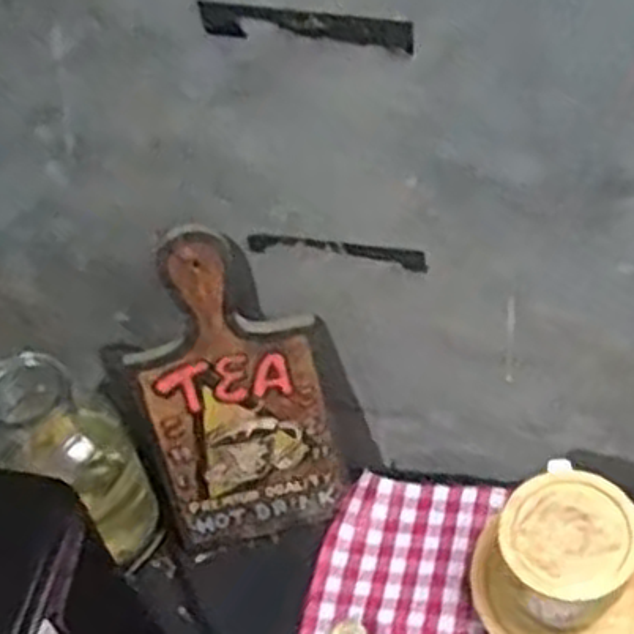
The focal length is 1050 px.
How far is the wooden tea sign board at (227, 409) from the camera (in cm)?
79.8
